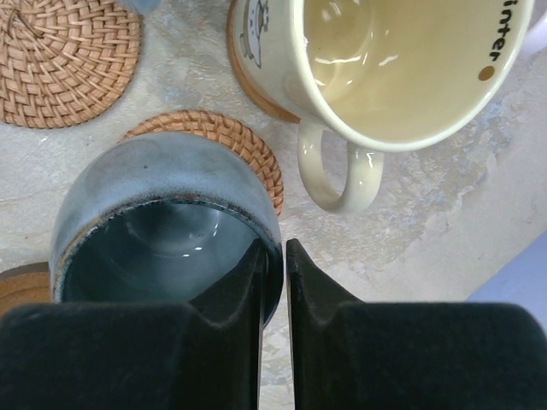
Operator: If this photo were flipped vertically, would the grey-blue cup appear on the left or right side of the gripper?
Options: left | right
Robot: left
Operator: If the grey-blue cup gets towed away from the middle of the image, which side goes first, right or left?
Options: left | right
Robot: left
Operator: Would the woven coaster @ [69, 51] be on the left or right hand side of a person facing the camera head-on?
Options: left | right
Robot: right
